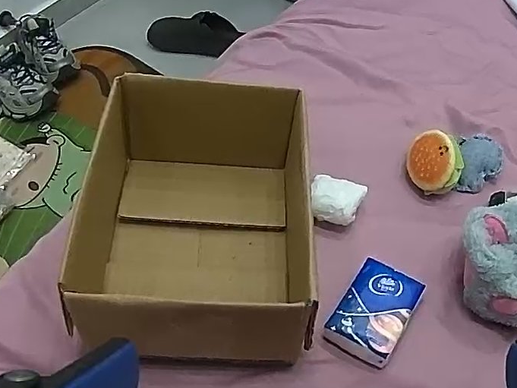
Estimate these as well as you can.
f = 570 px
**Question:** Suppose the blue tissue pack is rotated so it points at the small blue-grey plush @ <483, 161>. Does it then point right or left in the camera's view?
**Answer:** right

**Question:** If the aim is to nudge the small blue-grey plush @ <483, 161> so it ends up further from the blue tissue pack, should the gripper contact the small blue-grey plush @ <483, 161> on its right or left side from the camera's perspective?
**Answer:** left

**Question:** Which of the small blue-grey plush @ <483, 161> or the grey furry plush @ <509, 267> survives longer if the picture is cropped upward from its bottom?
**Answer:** the small blue-grey plush

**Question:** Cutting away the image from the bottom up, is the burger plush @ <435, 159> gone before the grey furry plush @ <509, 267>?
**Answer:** no

